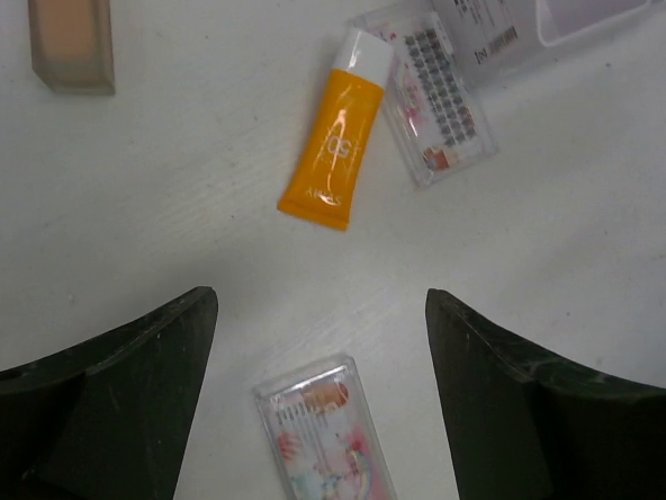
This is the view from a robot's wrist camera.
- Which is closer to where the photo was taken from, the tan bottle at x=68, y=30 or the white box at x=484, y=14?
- the tan bottle
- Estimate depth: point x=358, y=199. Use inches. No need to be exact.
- 11 inches
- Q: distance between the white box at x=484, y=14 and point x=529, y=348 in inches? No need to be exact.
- 10 inches
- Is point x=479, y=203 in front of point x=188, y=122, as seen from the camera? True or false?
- false
